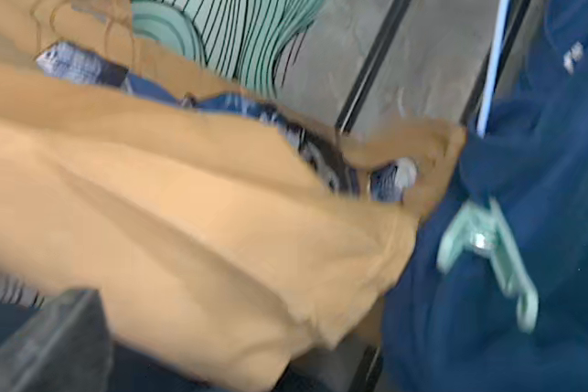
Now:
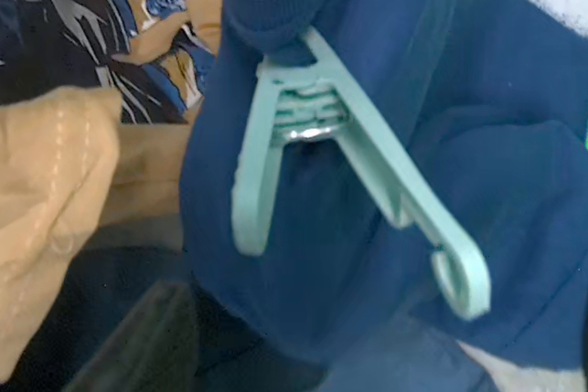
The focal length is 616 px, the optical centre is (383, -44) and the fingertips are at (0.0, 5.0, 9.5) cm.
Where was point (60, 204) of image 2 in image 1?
[386, 259]
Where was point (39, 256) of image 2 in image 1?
[370, 282]
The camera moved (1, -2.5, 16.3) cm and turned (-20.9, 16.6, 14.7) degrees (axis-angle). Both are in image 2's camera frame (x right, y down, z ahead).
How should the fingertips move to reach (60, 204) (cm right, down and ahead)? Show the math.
Same point in image 1: (386, 259)
Lens distortion: small
Corrected for the turn = (386, 259) rotated by (20.9, -16.6, -14.7) degrees = (257, 31)
Shift in x = 257 - 60 = 197 px
Pixels from centre = 257 - 383 = -126 px
Depth = (focal length · move right - pixels from centre · move ahead) / shift = (616 · 1 - (-126) · 16.3) / 197 = (616 - (-2053.8)) / 197 = 2669.8 / 197 = 13.6 cm
Right of the camera ≈ -7.1 cm
Down from the camera ≈ 5.1 cm
From the fingertips = (right, down, depth) - fingertips = (-7.1, 5.1, 13.6) - (0.0, 5.0, 9.5) = (-7.1, 0.1, 4.1) cm
Would the fingertips close on that exact spot? no
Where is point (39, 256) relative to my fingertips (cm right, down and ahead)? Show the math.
Same point in image 1: (370, 282)
Lens distortion: small
Corrected for the turn = (370, 282) rotated by (20.9, -16.6, -14.7) degrees = (248, 53)
Shift in x = 248 - 39 = 209 px
Pixels from centre = 248 - 383 = -135 px
Depth = (focal length · move right - pixels from centre · move ahead) / shift = (616 · 1 - (-135) · 16.3) / 209 = (616 - (-2200.5)) / 209 = 2816.5 / 209 = 13.5 cm
Right of the camera ≈ -7.5 cm
Down from the camera ≈ 6.2 cm
From the fingertips = (right, down, depth) - fingertips = (-7.5, 6.2, 13.5) - (0.0, 5.0, 9.5) = (-7.5, 1.2, 4.0) cm
Would the fingertips close on that exact spot? no
